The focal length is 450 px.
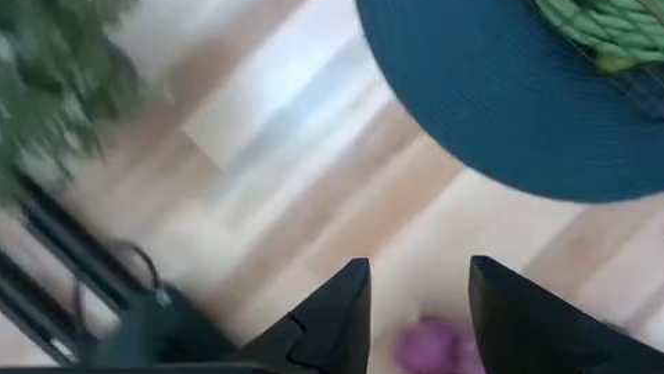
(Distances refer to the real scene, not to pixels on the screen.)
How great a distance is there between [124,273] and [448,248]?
0.807 feet

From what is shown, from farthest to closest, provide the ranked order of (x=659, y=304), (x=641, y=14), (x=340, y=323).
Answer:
(x=659, y=304), (x=641, y=14), (x=340, y=323)

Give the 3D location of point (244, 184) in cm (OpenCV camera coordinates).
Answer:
(-6.5, -0.1, 35.1)

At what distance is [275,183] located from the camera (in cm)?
34.9

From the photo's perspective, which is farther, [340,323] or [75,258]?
[75,258]

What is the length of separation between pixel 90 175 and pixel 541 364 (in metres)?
0.363

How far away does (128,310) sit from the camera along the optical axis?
334 millimetres

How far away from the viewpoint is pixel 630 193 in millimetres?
330

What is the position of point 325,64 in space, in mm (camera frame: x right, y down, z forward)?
(-4, -93, 346)

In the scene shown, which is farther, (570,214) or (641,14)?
(570,214)

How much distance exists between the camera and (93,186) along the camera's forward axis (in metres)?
0.358

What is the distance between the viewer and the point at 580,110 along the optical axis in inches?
13.04

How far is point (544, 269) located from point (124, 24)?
372 mm

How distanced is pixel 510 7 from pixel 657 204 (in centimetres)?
19.5

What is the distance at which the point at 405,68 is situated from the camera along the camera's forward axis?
0.341m

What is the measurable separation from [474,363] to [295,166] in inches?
7.44

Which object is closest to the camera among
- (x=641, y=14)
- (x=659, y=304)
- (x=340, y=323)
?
(x=340, y=323)

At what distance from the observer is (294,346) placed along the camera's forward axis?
0.064 meters

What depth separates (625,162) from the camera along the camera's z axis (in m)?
0.330

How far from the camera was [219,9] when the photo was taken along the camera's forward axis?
1.150 feet

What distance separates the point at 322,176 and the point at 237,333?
0.137m

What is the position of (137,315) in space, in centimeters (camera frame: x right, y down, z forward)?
(-13.5, 9.0, 32.7)

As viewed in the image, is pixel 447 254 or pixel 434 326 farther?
pixel 447 254
